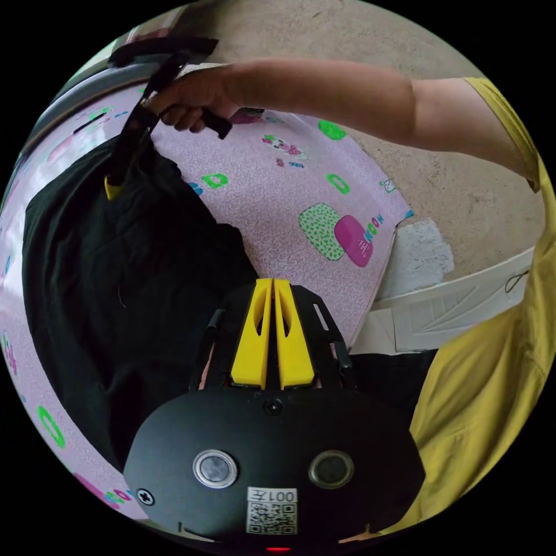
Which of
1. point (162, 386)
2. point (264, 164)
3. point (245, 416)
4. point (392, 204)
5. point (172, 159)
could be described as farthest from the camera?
point (392, 204)

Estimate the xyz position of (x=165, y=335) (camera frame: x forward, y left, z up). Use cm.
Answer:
(15.9, 13.7, -6.1)

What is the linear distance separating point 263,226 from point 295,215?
0.269 feet

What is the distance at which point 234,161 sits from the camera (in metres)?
0.296

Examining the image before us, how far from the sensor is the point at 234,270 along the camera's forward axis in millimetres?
218

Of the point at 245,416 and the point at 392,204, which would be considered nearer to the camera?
the point at 245,416

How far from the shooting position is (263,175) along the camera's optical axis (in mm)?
316

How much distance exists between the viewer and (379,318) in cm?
133.8

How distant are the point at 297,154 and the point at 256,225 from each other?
0.326 metres

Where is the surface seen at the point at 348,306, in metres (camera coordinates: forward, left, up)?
(0.312, -0.137, -0.046)

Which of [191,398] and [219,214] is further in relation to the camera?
[219,214]

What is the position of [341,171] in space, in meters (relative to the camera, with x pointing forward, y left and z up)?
(0.489, -0.221, 0.405)

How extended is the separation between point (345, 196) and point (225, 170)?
34.9cm

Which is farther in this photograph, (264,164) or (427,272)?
(427,272)

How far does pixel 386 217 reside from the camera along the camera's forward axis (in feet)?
1.754

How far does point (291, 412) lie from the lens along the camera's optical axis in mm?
45

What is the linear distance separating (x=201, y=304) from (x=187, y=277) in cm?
3.9

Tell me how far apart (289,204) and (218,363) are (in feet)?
1.081

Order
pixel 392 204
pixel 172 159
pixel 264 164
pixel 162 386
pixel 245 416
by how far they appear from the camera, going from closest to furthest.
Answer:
pixel 245 416, pixel 162 386, pixel 172 159, pixel 264 164, pixel 392 204

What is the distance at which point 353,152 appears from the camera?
0.487 m

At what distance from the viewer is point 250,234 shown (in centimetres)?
26.3

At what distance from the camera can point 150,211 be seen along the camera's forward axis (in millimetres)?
175

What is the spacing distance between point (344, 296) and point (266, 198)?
0.822ft
